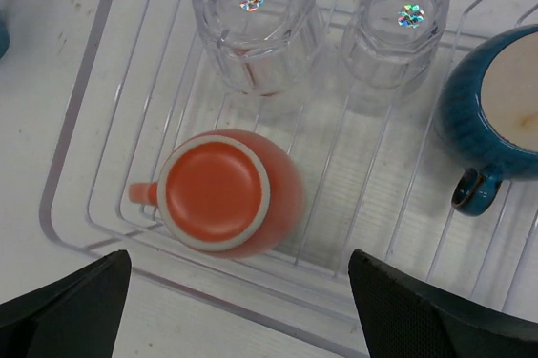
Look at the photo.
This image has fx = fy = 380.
Is the orange mug located at (227, 191)'s pixel column index in the image lower than the blue mug located at (487, 102)'s?
A) no B) yes
-> B
If a person looks straight into the lens, is the orange mug located at (227, 191) on their left side relative to the blue mug located at (487, 102)?
A) no B) yes
-> A
If you slide a card upward over the picture from the bottom, which of the orange mug located at (227, 191) or the blue mug located at (487, 102) disappears sooner?
A) the orange mug B) the blue mug
-> A
If the image is revealed gradually from the bottom up, which of the blue mug located at (487, 102) or the orange mug located at (227, 191) appears last?
A) the blue mug B) the orange mug
-> A
Want the dish rack located at (380, 175) farther from the image centre? Push it from which side, right or left?
A) left B) right
-> A
